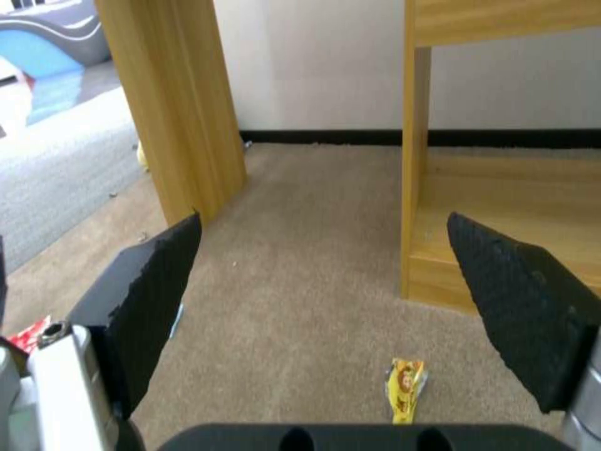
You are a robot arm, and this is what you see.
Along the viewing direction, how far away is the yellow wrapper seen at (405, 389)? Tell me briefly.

I'd say 503 mm.

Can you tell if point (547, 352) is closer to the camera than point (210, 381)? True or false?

True.

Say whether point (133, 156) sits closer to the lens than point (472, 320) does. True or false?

False.

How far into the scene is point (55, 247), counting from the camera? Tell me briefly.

Roughly 1087 mm from the viewpoint.

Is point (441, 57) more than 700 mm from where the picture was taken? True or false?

True.

